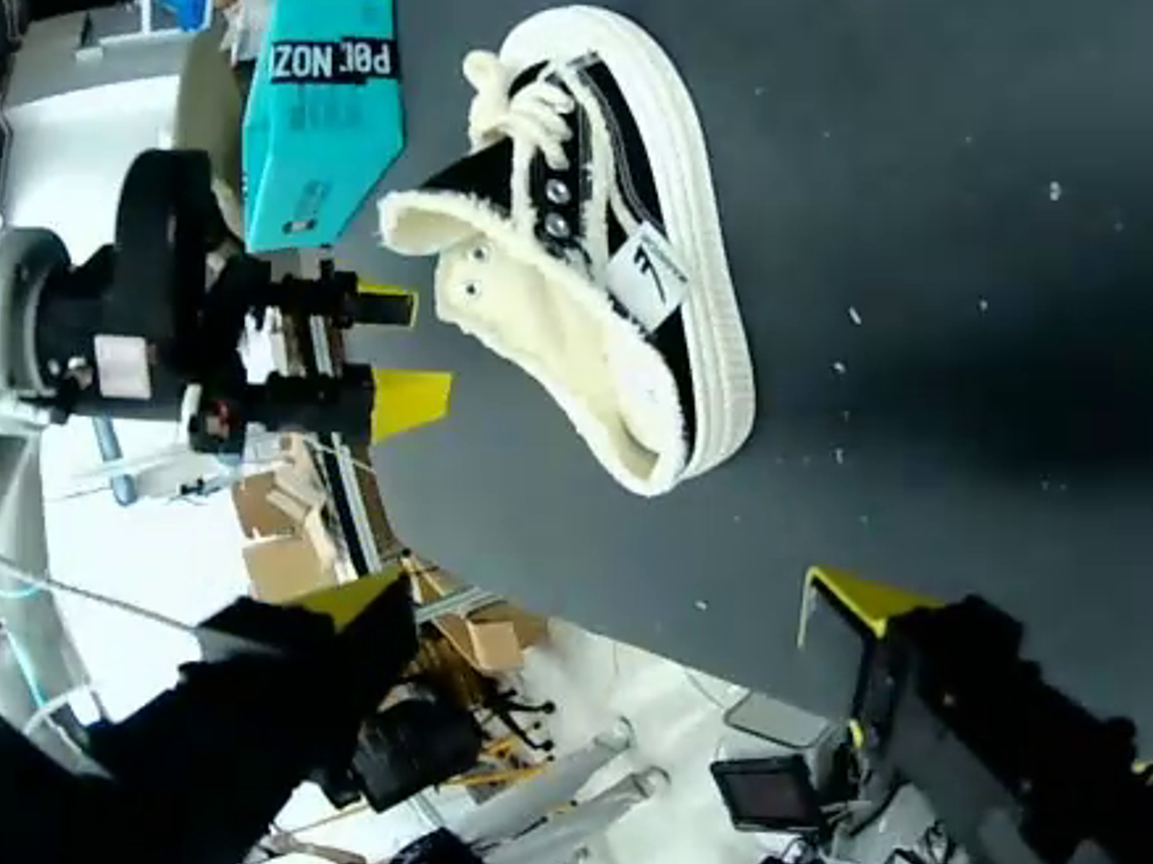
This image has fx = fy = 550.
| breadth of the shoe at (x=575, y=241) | 5.4 inches |
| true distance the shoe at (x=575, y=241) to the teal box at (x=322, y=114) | 16.4 inches |
